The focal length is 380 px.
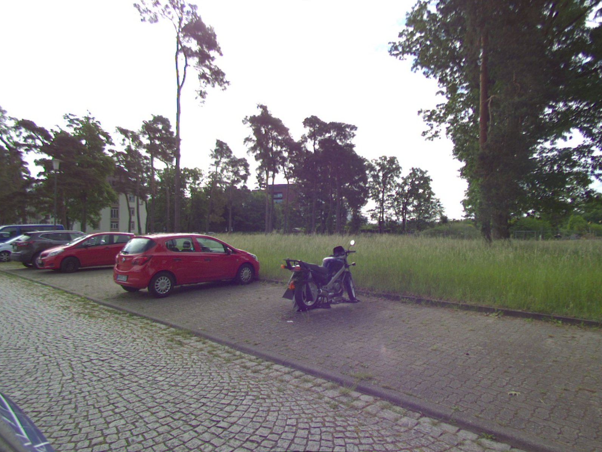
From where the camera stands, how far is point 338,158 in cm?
5563

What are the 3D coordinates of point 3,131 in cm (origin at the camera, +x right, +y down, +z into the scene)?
(-4584, -1420, 5884)

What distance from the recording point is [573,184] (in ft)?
90.6

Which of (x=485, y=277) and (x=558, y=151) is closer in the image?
(x=485, y=277)

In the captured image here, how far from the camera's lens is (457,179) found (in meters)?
29.2

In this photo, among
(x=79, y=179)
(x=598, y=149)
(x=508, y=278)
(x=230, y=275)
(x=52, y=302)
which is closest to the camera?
(x=508, y=278)

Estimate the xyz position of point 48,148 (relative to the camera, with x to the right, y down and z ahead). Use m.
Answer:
(-28.96, -8.64, 43.71)

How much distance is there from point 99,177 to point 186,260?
2213 inches

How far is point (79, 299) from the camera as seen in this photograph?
9.14 m

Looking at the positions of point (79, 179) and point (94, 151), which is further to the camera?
point (94, 151)

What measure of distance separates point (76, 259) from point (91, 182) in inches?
1499

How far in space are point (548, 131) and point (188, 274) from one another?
24.4 metres

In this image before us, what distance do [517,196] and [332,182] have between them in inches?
1762

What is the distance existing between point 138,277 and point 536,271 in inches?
351

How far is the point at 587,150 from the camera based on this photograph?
23.4 metres

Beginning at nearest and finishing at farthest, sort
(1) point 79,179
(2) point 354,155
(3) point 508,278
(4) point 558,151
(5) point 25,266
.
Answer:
(3) point 508,278 < (5) point 25,266 < (4) point 558,151 < (1) point 79,179 < (2) point 354,155

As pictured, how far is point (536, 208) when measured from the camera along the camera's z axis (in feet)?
91.7

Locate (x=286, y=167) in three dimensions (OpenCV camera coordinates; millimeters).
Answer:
(-2314, -9382, 61555)

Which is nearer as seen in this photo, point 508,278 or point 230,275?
point 508,278

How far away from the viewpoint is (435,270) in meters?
8.53

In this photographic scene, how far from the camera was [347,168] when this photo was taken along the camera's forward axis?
55.4m

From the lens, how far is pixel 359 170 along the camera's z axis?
56317 millimetres

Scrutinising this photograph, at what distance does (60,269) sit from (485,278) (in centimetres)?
1420
